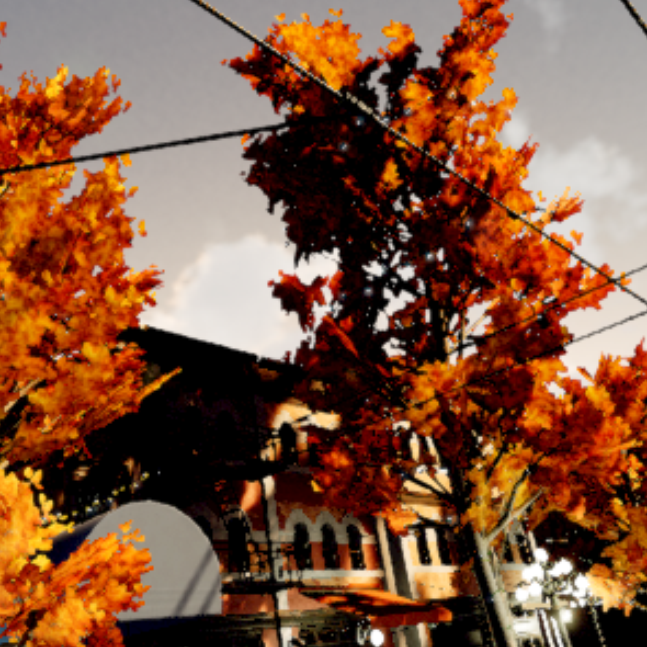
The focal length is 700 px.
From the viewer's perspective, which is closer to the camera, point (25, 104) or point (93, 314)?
point (93, 314)

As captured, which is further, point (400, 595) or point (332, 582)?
point (400, 595)

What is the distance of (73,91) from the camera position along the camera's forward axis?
24.7 feet

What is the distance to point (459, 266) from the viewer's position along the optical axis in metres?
13.0

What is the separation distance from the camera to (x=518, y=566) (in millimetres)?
22546

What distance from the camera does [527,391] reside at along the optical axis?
12.0m

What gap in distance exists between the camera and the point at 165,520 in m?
8.23

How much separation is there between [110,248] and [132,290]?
613 mm

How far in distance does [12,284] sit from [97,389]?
1349 millimetres

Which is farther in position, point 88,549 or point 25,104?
point 25,104

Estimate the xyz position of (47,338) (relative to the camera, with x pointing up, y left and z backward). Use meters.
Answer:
(-0.16, 2.91, -7.25)

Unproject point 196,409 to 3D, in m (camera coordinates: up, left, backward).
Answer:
(-1.96, 2.96, -16.09)

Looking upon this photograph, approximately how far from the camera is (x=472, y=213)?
1327 cm

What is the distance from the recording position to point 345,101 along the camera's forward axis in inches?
147

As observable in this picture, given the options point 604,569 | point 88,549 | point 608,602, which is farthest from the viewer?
point 608,602

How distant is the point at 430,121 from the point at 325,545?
410 inches

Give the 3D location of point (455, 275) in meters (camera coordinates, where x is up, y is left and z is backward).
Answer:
(0.91, -2.43, -13.23)

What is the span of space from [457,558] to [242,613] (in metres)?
8.08

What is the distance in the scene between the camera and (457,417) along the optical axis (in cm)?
1145

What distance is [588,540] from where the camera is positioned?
40568mm

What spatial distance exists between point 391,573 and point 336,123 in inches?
451

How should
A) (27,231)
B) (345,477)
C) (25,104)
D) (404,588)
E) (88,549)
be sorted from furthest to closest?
1. (404,588)
2. (345,477)
3. (25,104)
4. (27,231)
5. (88,549)

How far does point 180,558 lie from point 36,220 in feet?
13.7
